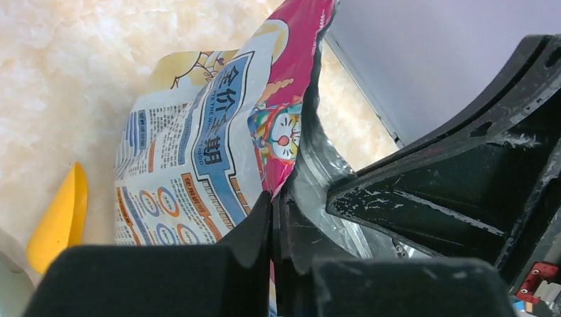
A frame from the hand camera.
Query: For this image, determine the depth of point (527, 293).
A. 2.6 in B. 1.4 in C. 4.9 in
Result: C.
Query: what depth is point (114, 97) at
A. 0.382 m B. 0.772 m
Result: A.
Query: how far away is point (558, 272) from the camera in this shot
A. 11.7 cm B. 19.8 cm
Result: A.
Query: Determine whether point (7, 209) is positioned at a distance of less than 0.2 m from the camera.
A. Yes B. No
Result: B.
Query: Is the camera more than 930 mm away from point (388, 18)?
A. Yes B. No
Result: B.
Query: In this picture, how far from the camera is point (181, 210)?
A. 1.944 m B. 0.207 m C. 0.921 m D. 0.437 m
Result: B.
